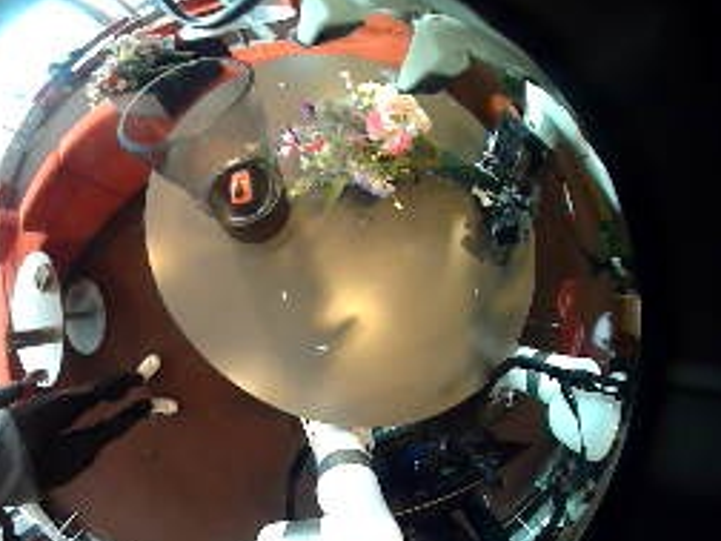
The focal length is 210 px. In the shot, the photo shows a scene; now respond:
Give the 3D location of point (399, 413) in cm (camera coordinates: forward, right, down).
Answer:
(35.1, 9.0, 24.4)

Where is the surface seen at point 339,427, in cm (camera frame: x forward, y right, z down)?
(33.2, -1.5, 28.1)

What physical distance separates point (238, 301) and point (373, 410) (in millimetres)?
304

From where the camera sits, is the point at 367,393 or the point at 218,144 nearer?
the point at 218,144

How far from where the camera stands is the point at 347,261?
369 millimetres

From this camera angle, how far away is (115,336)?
27.94 inches

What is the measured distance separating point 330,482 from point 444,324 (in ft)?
1.036

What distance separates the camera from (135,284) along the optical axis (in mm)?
830

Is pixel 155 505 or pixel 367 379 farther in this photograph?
pixel 155 505

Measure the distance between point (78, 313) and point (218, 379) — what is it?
115.6 centimetres

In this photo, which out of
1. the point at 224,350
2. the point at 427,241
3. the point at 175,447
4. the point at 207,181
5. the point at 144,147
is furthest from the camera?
the point at 175,447

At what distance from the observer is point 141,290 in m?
0.837

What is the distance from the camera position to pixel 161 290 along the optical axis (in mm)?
274

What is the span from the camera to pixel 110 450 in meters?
0.432

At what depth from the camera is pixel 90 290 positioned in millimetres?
666

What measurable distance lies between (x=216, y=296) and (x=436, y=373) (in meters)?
0.417

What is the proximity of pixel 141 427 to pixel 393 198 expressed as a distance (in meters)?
1.831

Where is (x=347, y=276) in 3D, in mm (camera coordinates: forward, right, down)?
(365, -20, 9)

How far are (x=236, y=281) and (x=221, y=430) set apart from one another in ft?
3.802

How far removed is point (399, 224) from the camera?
40.5cm

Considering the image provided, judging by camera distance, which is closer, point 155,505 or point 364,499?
point 364,499

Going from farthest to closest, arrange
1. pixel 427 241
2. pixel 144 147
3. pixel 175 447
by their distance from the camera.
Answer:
pixel 175 447 > pixel 427 241 > pixel 144 147

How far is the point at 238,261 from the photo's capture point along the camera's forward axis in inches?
12.73
